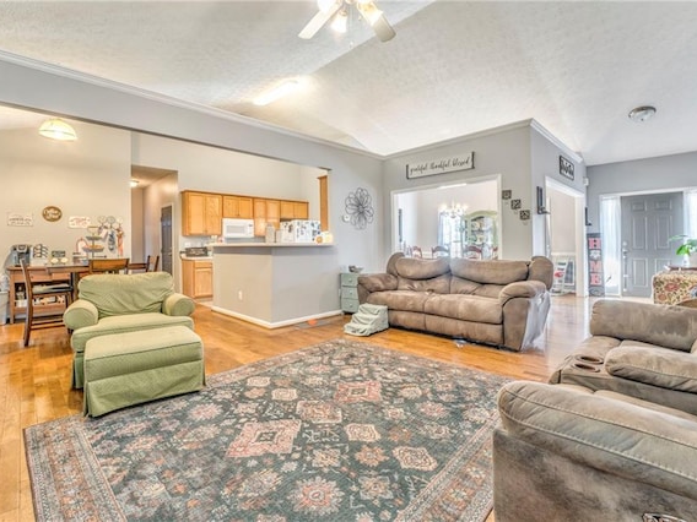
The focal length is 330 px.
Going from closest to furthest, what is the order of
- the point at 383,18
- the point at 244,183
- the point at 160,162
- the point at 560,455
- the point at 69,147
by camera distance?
the point at 560,455 → the point at 383,18 → the point at 69,147 → the point at 160,162 → the point at 244,183

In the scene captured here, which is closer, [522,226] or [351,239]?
[522,226]

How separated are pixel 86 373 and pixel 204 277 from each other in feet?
16.5

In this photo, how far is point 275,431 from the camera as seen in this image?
1.88m

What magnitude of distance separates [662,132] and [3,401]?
8.48m

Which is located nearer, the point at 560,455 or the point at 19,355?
the point at 560,455

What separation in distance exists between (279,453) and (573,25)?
4.54 meters

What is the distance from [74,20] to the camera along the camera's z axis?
2.51 meters

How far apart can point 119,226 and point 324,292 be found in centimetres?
385

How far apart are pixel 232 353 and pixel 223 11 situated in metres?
3.08

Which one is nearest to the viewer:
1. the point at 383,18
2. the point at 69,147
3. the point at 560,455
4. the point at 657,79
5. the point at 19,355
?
the point at 560,455

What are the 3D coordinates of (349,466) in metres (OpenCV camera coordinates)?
(0.00, 0.98, 1.59)

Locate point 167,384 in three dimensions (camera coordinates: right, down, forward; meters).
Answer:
(-1.24, 0.84, 2.25)

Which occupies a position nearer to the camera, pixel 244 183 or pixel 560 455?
pixel 560 455

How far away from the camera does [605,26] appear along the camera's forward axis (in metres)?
3.38

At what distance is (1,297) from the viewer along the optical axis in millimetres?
4401

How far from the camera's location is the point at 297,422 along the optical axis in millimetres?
1987

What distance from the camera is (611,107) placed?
4.77 m

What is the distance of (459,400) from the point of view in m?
2.29

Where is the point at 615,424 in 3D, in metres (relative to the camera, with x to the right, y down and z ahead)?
(0.60, 0.37, 0.78)

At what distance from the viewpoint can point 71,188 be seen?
5261mm

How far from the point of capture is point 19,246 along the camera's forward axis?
4.73 meters

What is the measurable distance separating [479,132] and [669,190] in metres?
4.31
